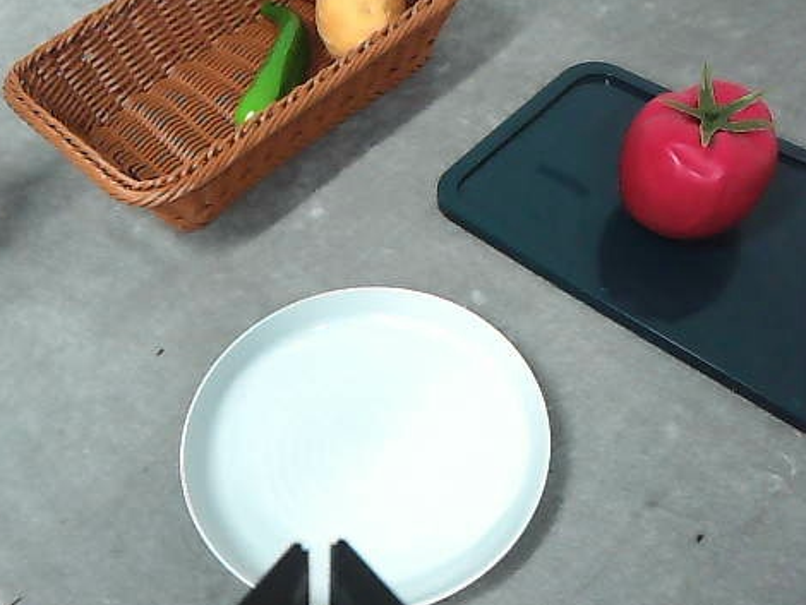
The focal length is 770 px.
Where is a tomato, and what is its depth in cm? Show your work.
Location: (697, 155)
Edges: (631, 125), (763, 191)
Apparent size = sqrt((763 - 631)^2 + (191 - 125)^2) = 148 px
Actual size ≈ 7.3 cm
Depth = focal length * actual size / apparent size = 770 * 7.3 / 148 = 38.0 cm
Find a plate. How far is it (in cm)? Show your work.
Location: (366, 441)
Edges: (181, 460), (549, 439)
Apparent size = sqrt((549 - 181)^2 + (460 - 439)^2) = 369 px
Actual size ≈ 18.5 cm
Depth = focal length * actual size / apparent size = 770 * 18.5 / 369 = 38.6 cm
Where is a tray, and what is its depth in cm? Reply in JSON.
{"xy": [714, 300], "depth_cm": 41.0}
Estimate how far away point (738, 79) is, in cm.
49.8
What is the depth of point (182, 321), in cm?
47.1
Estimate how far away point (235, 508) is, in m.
0.392
